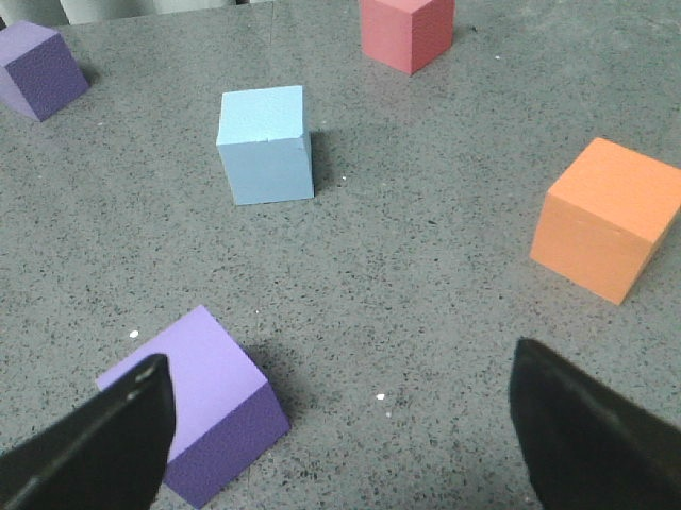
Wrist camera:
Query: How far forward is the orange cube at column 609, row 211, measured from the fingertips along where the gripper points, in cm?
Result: 17.5 cm more.
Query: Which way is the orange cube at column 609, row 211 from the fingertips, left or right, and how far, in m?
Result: 0.142 m right or so.
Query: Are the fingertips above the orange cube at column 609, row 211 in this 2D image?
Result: No.
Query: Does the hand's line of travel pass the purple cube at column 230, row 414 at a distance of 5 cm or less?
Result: no
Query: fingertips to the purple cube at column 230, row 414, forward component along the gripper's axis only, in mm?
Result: It's 96 mm.
